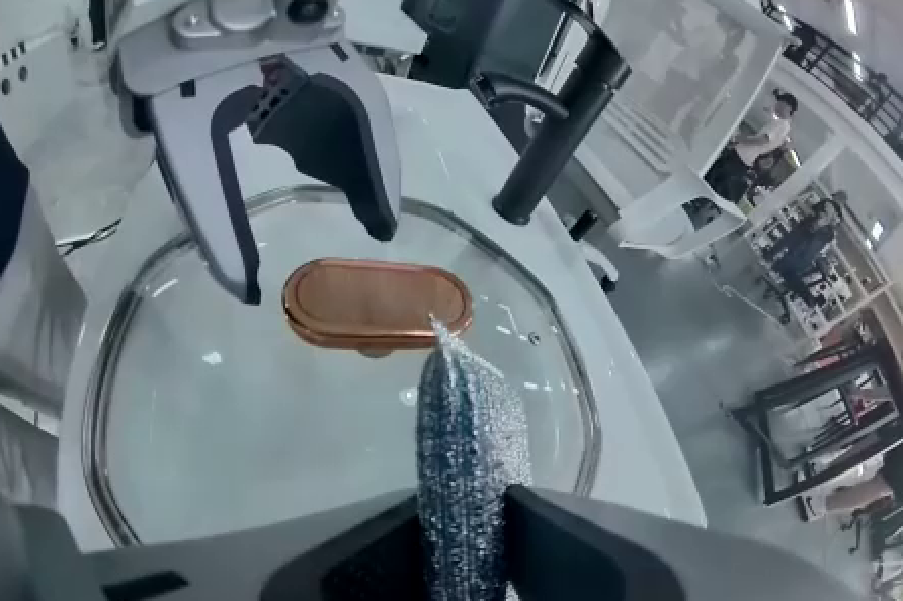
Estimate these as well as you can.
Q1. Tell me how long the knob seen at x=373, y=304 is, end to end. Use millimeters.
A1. 73 millimeters

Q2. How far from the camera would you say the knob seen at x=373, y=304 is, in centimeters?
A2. 11.1 centimeters

